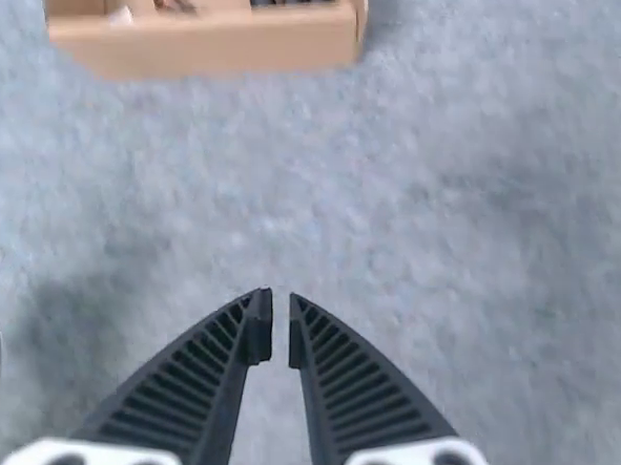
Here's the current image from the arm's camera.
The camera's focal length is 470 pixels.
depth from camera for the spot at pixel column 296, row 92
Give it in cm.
33.5 cm

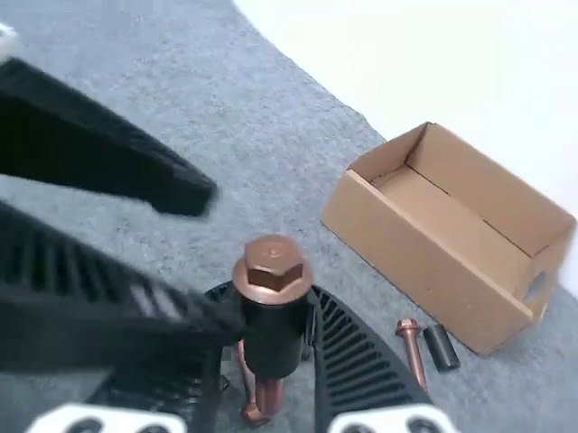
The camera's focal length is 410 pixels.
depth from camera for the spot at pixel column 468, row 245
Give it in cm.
44.8 cm

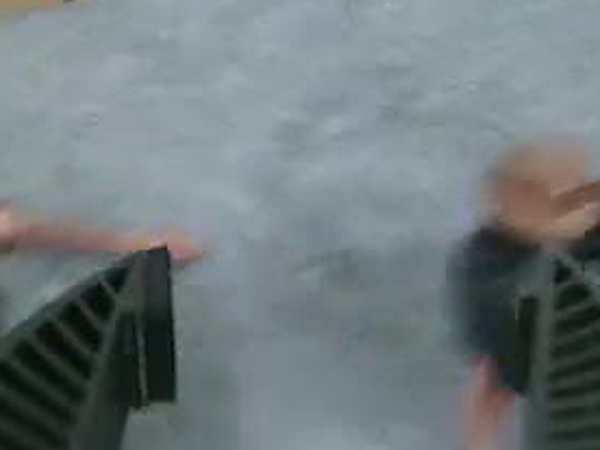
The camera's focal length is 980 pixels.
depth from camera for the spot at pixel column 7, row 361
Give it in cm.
10.5 cm

